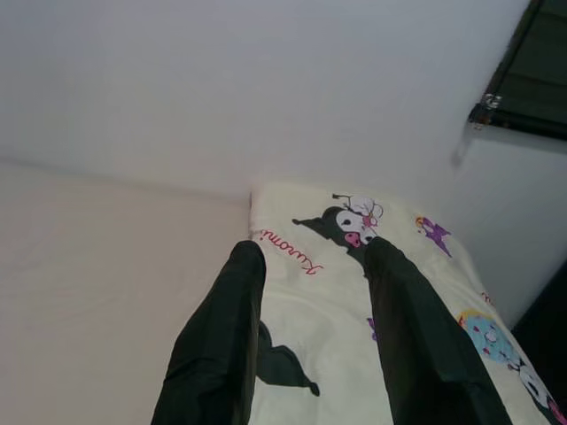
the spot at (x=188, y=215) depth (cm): 86
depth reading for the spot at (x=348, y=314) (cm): 63
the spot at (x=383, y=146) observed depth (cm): 89
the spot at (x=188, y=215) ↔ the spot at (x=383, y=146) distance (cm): 50
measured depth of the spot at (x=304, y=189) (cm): 92
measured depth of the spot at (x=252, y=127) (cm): 86
